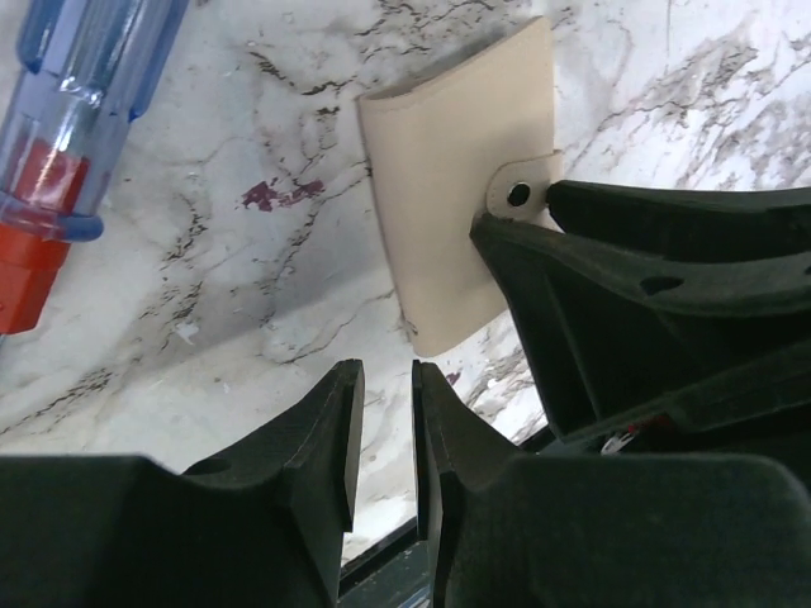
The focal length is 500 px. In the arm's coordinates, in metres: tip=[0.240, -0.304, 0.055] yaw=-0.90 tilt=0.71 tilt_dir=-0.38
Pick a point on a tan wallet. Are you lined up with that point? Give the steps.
Tan wallet: at (460, 142)
Where the gripper would land, going straight down: (322, 316)
Gap right in the picture ~ 0.050 m
Gap up in the picture ~ 0.056 m
Picture right, in the arm's axes = (cos(yaw), sin(yaw)) = (cos(-0.90), sin(-0.90)) = (0.622, -0.783)
Picture up, in the arm's axes = (-sin(yaw), cos(yaw)) = (0.783, 0.622)
Move = gap right * picture right + gap up * picture up = 0.050 * (0.622, -0.783) + 0.056 * (0.783, 0.622) = (0.075, -0.004) m
Goal = tip + move = (0.240, -0.304) + (0.075, -0.004) = (0.315, -0.308) m
Distance to move = sqrt(0.075**2 + (-0.004)**2) = 0.075 m
Lined up (within 0.02 m)? 0.075 >= 0.02, so no
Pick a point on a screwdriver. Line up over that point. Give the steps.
Screwdriver: at (91, 56)
Where the gripper would land, going straight down: (322, 316)
Gap right in the picture ~ -0.051 m
Gap up in the picture ~ 0.087 m
Picture right, in the arm's axes = (cos(yaw), sin(yaw)) = (cos(-0.90), sin(-0.90)) = (0.622, -0.783)
Picture up, in the arm's axes = (-sin(yaw), cos(yaw)) = (0.783, 0.622)
Move = gap right * picture right + gap up * picture up = -0.051 * (0.622, -0.783) + 0.087 * (0.783, 0.622) = (0.036, 0.094) m
Goal = tip + move = (0.240, -0.304) + (0.036, 0.094) = (0.276, -0.210) m
Distance to move = sqrt(0.036**2 + 0.094**2) = 0.101 m
Lined up before moving (within 0.02 m)? 0.101 >= 0.02, so no
